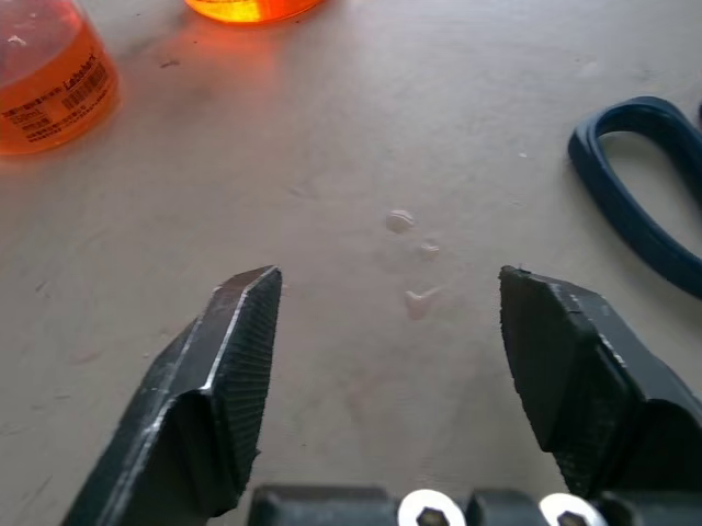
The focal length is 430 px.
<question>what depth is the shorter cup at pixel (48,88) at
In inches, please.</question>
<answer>6.1 inches.</answer>
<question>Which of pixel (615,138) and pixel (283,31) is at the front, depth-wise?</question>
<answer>Pixel (615,138).</answer>
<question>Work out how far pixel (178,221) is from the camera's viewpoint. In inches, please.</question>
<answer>5.8 inches.</answer>
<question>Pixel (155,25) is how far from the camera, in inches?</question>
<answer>8.3 inches.</answer>
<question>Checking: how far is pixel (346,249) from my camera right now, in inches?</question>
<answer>5.4 inches.</answer>
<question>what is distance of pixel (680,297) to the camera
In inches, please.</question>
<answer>4.7 inches.</answer>
